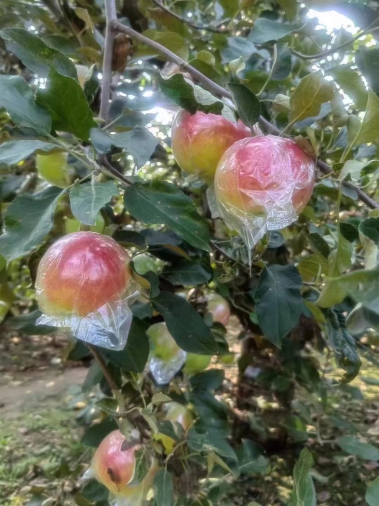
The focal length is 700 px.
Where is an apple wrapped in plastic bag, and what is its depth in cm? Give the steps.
Location: (87, 288)
Edges: (65, 235), (112, 349)
Apparent span = √((112 - 65)² + (349 - 235)²) = 123 px
Physical span ≈ 10.3 cm
Depth = focal length × physical span / apparent span = 700 × 10.3 / 123 = 58.6 cm
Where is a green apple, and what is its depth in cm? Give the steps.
Location: (54, 168)
Edges: (37, 154), (70, 184)
Apparent span = √((70 - 37)² + (184 - 154)²) = 45 px
Physical span ≈ 5.1 cm
Depth = focal length × physical span / apparent span = 700 × 5.1 / 45 = 79.3 cm
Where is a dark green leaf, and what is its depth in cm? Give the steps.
Location: (167, 211)
Edges: (128, 187), (209, 235)
Apparent span = √((209 - 128)² + (235 - 187)²) = 94 px
Physical span ≈ 8.3 cm
Depth = focal length × physical span / apparent span = 700 × 8.3 / 94 = 61.8 cm
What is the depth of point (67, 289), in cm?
57.9
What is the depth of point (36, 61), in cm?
66.0
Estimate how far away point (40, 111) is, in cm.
60.2
